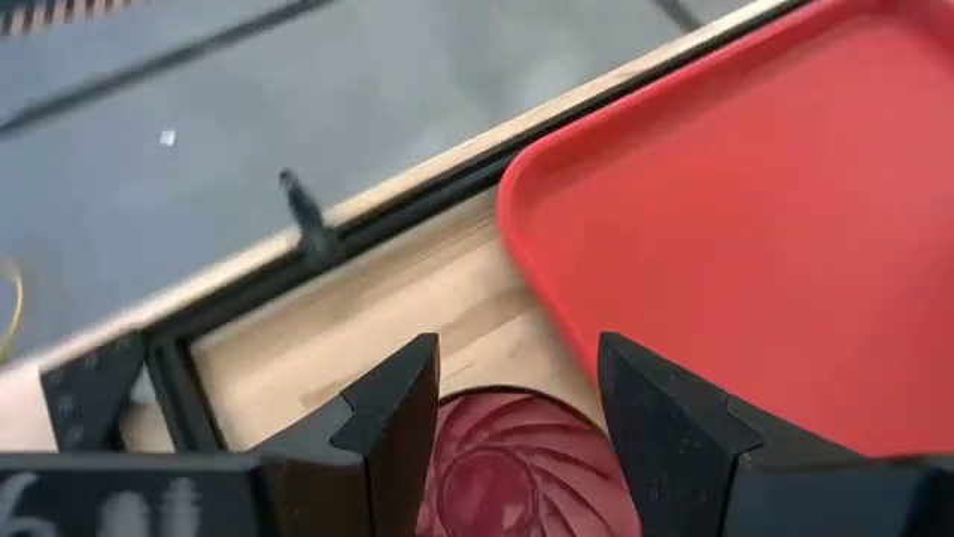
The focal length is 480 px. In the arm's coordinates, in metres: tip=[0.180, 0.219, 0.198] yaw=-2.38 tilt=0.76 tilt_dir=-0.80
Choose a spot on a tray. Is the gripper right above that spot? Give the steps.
Tray: pixel (726, 217)
Where the gripper would land: (500, 439)
Error right in the picture ~ 0.174 m
Error up in the picture ~ 0.159 m
Picture right, in the arm's axes = (cos(yaw), sin(yaw)) = (cos(-2.38), sin(-2.38)) = (-0.724, -0.690)
Picture up, in the arm's axes = (-sin(yaw), cos(yaw)) = (0.690, -0.724)
Move = error right * picture right + error up * picture up = 0.174 * (-0.724, -0.690) + 0.159 * (0.690, -0.724) = (-0.016, -0.235) m
Target = tip + move = (0.180, 0.219) + (-0.016, -0.235) = (0.164, -0.016) m
Length of the move = sqrt((-0.016)**2 + (-0.235)**2) = 0.236 m
Lined up (within 0.02 m)? 0.236 >= 0.02, so no
